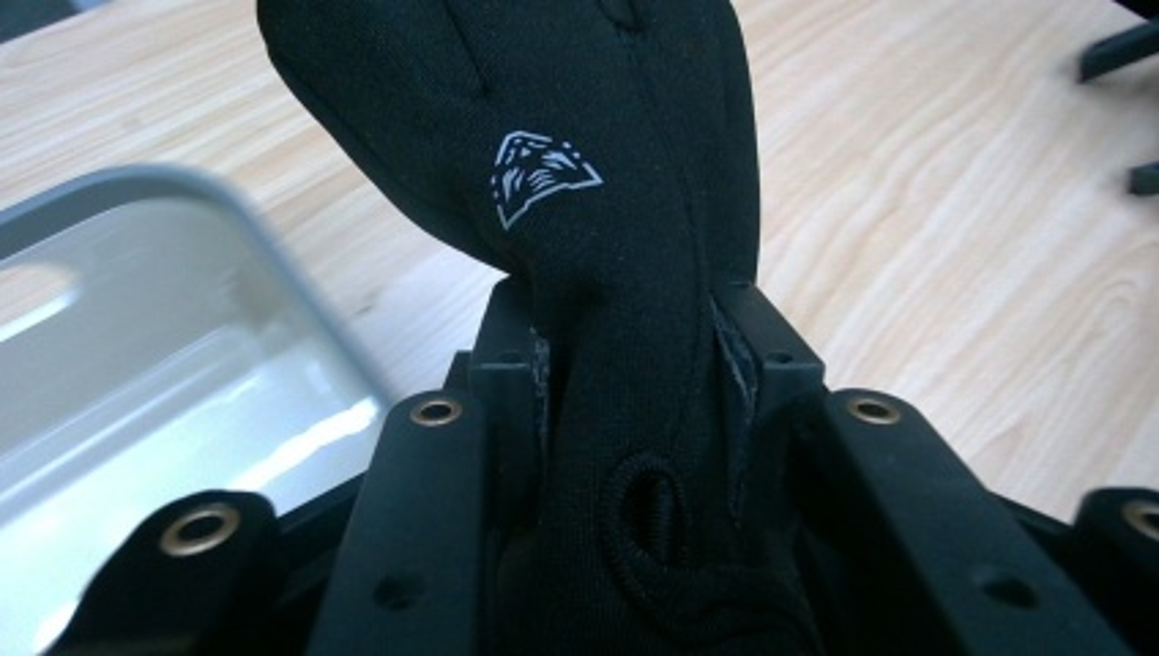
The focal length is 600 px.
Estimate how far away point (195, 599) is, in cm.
5.1
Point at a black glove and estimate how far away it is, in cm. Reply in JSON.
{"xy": [542, 118], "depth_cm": 9.4}
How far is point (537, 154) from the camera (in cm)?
9.4
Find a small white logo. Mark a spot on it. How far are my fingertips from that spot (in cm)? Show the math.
Where the fingertips would meet: at (632, 338), depth ≈ 11.2 cm
Small white logo: at (542, 168), depth ≈ 9.3 cm
Ahead = object depth − fingertip depth = 9.3 − 11.2 = -1.9 cm
Right of the fingertips ≈ -1.6 cm
Down from the fingertips ≈ -2.7 cm
Total distance = √(ahead² + right² + down²) = √((-1.9)² + (-1.6)² + (-2.7)²) = 3.7 cm
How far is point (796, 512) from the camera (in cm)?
8.3
